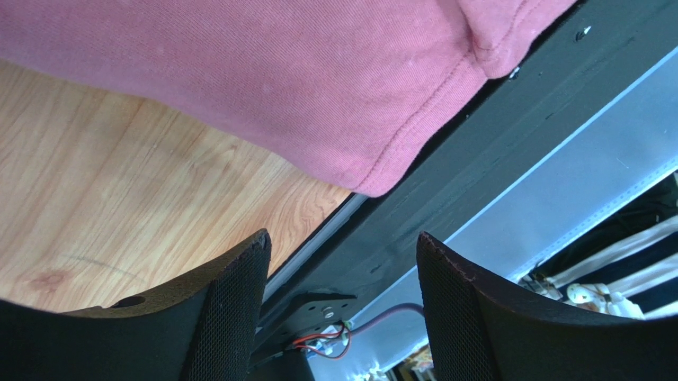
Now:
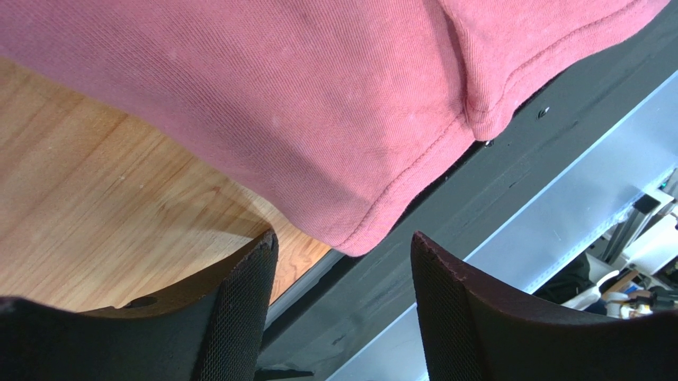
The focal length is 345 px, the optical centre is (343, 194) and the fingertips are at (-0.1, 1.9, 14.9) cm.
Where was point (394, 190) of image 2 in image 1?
[404, 134]
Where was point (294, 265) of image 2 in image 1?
[320, 207]
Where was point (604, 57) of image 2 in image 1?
out of view
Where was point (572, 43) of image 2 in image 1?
out of view
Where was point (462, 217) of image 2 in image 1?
[492, 153]
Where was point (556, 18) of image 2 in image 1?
out of view
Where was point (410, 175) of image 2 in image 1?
[420, 119]
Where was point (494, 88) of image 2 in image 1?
[497, 23]
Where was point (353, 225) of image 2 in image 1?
[365, 170]
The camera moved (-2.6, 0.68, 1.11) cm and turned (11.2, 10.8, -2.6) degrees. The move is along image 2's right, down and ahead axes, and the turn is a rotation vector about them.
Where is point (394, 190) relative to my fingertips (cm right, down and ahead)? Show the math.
Match in image 1: (404, 134)
Lens distortion: small
Without the rotation = (404, 134) rotated by (-11.2, -10.8, 2.6) degrees = (339, 204)
Disparity in x = 339 - 394 = -55 px
Pixels from centre = 339 - 343 = -4 px
Depth = (focal length * move right - pixels from centre * move ahead) / disparity = (345 * (-2.6) - (-4) * 1.11) / (-55) = (-897 - (-4.44)) / (-55) = -892.56 / (-55) = 16.2 cm
Right of the camera = (x - centre x) * depth / focal length = (394 - 343) * 16.2 / 345 = 2.4 cm
Down from the camera = (y - centre y) * depth / focal length = (190 - 194) * 16.2 / 345 = -0.2 cm
Offset = (right, down, depth) - fingertips = (2.4, -0.2, 16.2) - (-0.1, 1.9, 14.9) = (2.5, -2.1, 1.3) cm
Between the fingers? no
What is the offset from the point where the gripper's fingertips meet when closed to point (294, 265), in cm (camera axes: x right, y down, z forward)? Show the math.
Match in image 1: (320, 207)
Lens distortion: small
Without the rotation = (320, 207) rotated by (-11.2, -10.8, 2.6) degrees = (249, 275)
Disparity in x = 249 - 294 = -45 px
Pixels from centre = 249 - 343 = -94 px
Depth = (focal length * move right - pixels from centre * move ahead) / disparity = (345 * (-2.6) - (-94) * 1.11) / (-45) = (-897 - (-104.34)) / (-45) = -792.66 / (-45) = 17.6 cm
Right of the camera = (x - centre x) * depth / focal length = (294 - 343) * 17.6 / 345 = -2.5 cm
Down from the camera = (y - centre y) * depth / focal length = (265 - 194) * 17.6 / 345 = 3.6 cm
Offset = (right, down, depth) - fingertips = (-2.5, 3.6, 17.6) - (-0.1, 1.9, 14.9) = (-2.4, 1.7, 2.7) cm
Between the fingers? no
